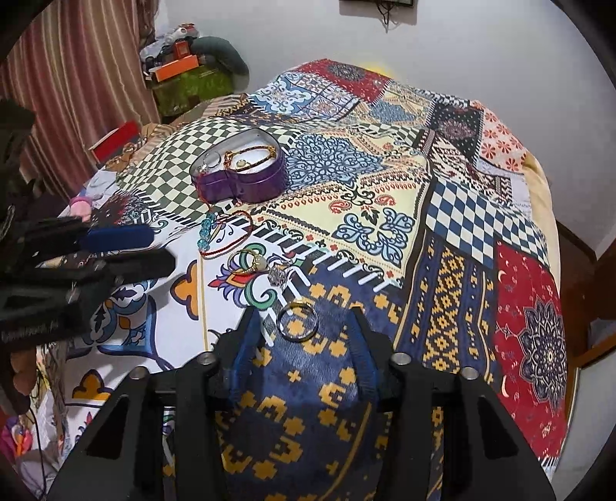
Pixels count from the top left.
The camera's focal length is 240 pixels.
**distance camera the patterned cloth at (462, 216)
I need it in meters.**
0.190 meters.

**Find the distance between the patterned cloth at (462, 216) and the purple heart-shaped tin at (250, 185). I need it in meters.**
0.205 meters.

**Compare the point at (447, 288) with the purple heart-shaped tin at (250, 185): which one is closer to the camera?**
The point at (447, 288).

